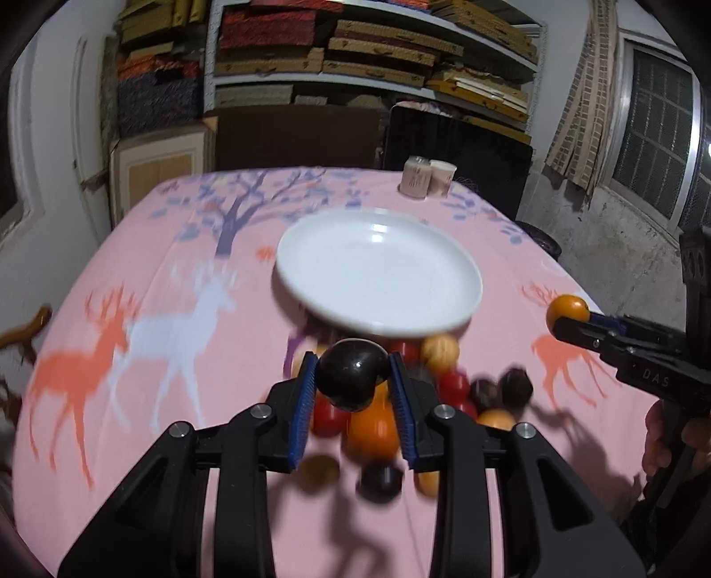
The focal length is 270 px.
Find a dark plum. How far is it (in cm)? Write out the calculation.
Pixel: (352, 375)
Opposite edges: (323, 352), (375, 388)
Size in pixels = √((375 − 323)² + (388 − 352)²) = 63 px
True size ≈ 2.5 cm
Distance = focal length × true size / size in pixels = 270 × 2.5 / 63 = 10.7 cm
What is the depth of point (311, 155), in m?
1.25
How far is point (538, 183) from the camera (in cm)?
138.7
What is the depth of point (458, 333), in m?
0.29
